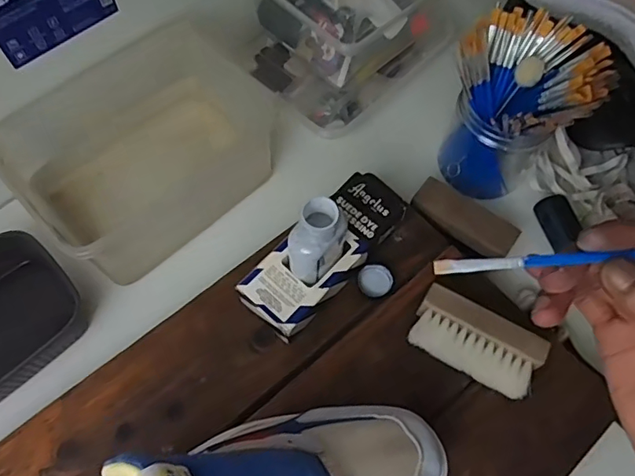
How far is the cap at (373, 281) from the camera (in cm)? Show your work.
Edges: (357, 281), (394, 281)
True size across the line of sight ≈ 3.0 cm
Apparent size = 394 − 357 = 37 px
Focal length ≈ 520 px
Distance from the camera = focal length × true size / apparent size = 520 × 3.0 / 37 = 42.2 cm
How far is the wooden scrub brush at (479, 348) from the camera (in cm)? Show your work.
Edges: (419, 305), (539, 367)
True size across the line of sight ≈ 10.2 cm
Apparent size = √((539 − 419)² + (367 − 305)²) = 135 px
Distance from the camera = focal length × true size / apparent size = 520 × 10.2 / 135 = 39.3 cm
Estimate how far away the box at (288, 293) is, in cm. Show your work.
Edges: (259, 317), (389, 187)
True size across the line of sight ≈ 14.9 cm
Apparent size = √((389 − 259)² + (317 − 187)²) = 184 px
Distance from the camera = focal length × true size / apparent size = 520 × 14.9 / 184 = 42.1 cm
